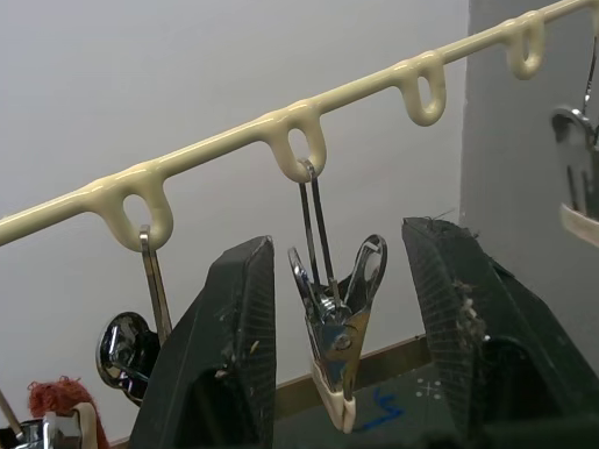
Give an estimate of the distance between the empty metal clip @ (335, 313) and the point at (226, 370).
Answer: roughly 0.071 m
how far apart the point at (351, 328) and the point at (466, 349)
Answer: roughly 0.066 m
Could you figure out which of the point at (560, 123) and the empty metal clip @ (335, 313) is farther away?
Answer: the point at (560, 123)
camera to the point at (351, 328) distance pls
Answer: roughly 0.133 m
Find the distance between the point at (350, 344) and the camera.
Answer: roughly 0.135 m
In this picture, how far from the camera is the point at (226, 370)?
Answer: roughly 0.066 m
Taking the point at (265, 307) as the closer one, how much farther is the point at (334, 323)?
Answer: roughly 0.039 m
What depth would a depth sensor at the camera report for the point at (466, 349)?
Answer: roughly 0.069 m
